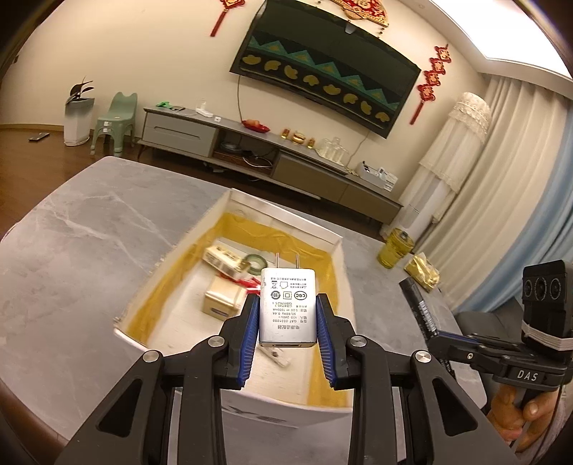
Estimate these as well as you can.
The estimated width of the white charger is 3.0 cm.
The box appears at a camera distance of 40.3 cm.
